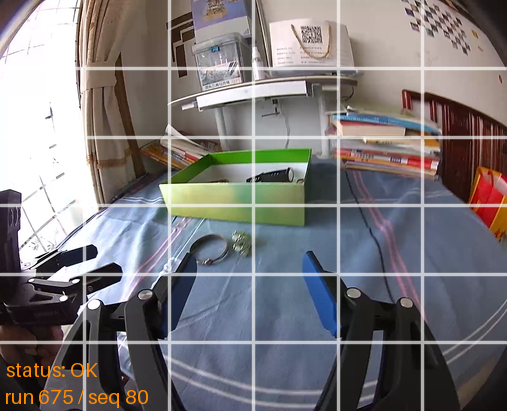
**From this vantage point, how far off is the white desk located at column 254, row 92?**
Around 14.0 inches

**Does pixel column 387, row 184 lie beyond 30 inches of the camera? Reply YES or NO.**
NO

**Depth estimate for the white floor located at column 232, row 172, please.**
Around 19.8 inches

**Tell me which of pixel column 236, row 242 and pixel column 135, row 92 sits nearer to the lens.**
Pixel column 236, row 242

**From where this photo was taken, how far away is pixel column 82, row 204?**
Around 20.6 inches

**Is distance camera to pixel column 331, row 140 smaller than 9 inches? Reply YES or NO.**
NO

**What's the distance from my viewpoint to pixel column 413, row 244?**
Around 8.1 inches

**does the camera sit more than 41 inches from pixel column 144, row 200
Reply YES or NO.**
NO

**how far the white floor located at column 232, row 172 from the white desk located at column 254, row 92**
Around 8.5 inches

